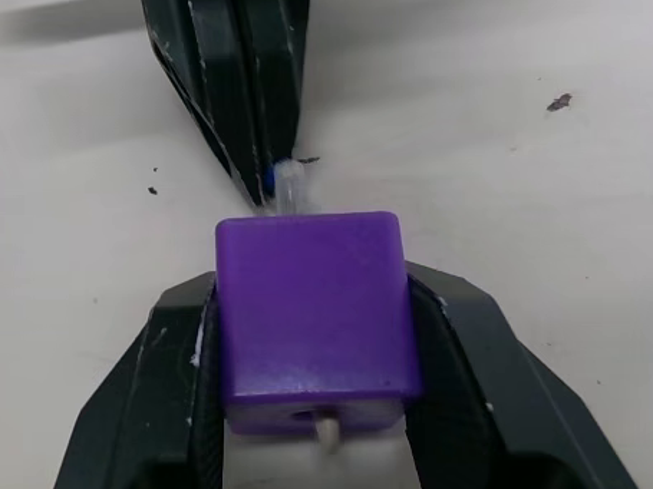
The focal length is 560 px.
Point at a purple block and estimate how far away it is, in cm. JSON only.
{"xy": [316, 319], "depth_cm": 8.0}
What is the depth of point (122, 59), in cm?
14.6
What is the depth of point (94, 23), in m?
0.154
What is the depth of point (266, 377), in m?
0.077
